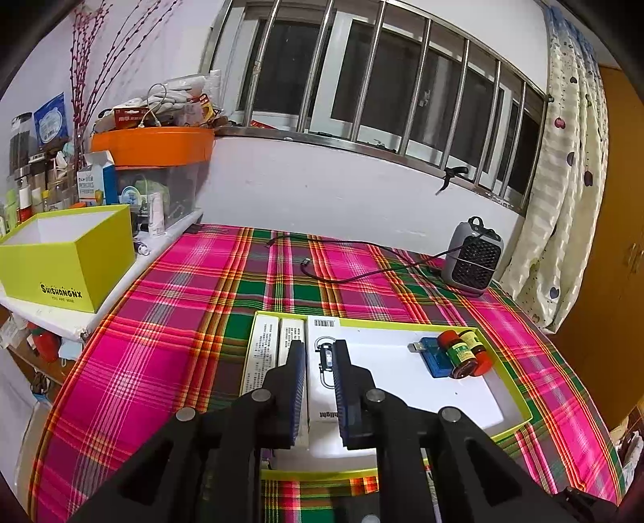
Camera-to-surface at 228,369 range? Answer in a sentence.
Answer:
The range from the camera to the surface at 228,369 is 20.9 cm.
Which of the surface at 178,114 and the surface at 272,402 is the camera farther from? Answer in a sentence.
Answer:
Of the two, the surface at 178,114 and the surface at 272,402, the farther is the surface at 178,114.
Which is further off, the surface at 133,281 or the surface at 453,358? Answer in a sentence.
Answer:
Between the surface at 453,358 and the surface at 133,281, the one that lies farther from the camera is the surface at 133,281.
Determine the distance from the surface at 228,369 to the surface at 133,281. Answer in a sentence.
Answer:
A string stretched from the surface at 228,369 to the surface at 133,281 would measure 21.2 cm.
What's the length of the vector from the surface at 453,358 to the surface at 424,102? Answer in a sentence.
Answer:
The 3D distance between the surface at 453,358 and the surface at 424,102 comes to 75.6 cm.
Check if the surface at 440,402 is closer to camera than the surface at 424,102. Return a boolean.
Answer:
true
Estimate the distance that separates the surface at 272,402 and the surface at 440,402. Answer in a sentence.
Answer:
As the crow flies, the surface at 272,402 to the surface at 440,402 is 20.9 cm.
